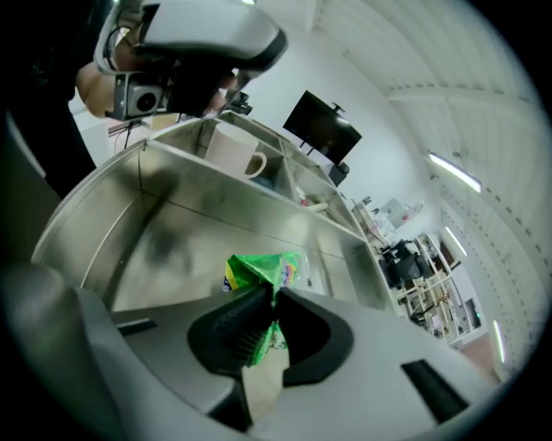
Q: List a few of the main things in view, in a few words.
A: Gripper, green packet, metal sink or tray, white mug, wall screen, ceiling lights
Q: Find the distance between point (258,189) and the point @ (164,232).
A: Roughly 5.3 in.
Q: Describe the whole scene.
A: A gripper with black fingers holds a crinkled green packet over a shiny metal compartment, with a white mug in a compartment behind it. Another gripper-like device with a small camera is held by a hand at the upper left. The background is a white room with a dark screen, cluttered shelves and bright strip lights on the ceiling.
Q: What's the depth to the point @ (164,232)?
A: Roughly 5.4 in.
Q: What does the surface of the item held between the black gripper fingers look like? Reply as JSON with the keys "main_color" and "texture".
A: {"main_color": "green", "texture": "shiny and crinkled"}
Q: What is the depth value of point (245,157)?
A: Roughly 8.9 in.
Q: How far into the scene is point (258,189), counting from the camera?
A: Roughly 6.4 in.
